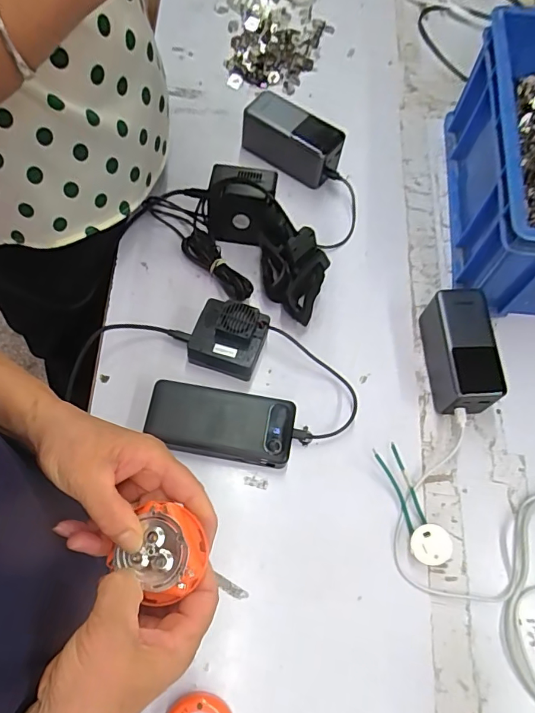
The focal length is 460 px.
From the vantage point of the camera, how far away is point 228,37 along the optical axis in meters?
0.838

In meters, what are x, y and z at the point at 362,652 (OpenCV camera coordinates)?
(0.091, 0.289, 0.397)

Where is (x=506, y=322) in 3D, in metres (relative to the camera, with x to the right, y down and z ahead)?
(0.281, -0.021, 0.620)

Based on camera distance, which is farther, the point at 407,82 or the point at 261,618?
the point at 407,82

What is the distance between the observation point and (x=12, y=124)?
446 mm

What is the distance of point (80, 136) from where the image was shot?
48.5cm

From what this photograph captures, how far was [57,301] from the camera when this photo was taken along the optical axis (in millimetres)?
547

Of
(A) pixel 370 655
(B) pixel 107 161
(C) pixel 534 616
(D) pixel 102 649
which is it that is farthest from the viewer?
(B) pixel 107 161

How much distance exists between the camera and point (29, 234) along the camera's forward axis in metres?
0.506

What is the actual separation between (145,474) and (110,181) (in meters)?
0.371

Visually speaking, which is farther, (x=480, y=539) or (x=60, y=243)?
(x=60, y=243)

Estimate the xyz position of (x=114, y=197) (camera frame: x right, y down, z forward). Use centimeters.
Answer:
(-17.6, -16.1, 54.5)

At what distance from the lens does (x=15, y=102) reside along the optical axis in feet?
1.439

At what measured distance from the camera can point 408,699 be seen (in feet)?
1.253

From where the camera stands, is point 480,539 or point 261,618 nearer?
point 261,618

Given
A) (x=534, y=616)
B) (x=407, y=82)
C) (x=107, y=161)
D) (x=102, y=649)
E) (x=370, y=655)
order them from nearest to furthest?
1. (x=102, y=649)
2. (x=370, y=655)
3. (x=534, y=616)
4. (x=107, y=161)
5. (x=407, y=82)

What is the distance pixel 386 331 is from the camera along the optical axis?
597 mm

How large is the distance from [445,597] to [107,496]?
0.365 m

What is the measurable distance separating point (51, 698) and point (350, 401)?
414 mm

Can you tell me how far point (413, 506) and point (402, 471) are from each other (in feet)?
0.129

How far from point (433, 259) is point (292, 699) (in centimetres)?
54.9

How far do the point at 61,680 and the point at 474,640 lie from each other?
0.400 m

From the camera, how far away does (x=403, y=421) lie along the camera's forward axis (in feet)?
1.747
